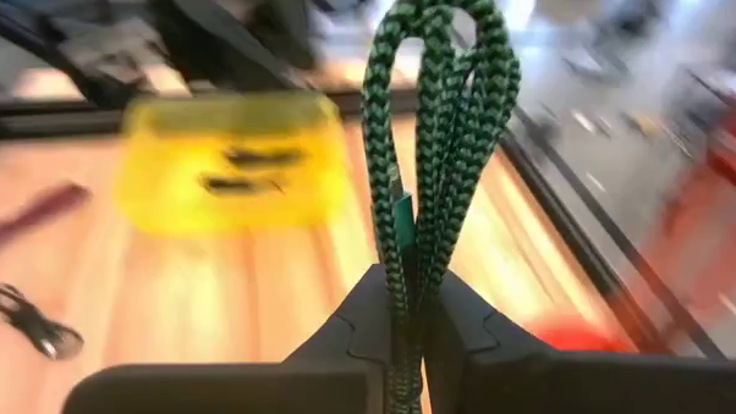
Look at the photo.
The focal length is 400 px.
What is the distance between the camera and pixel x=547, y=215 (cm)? Roughly 53.7 cm.
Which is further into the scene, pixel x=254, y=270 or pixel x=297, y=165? Pixel x=297, y=165.
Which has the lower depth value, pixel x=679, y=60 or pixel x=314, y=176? Pixel x=314, y=176.
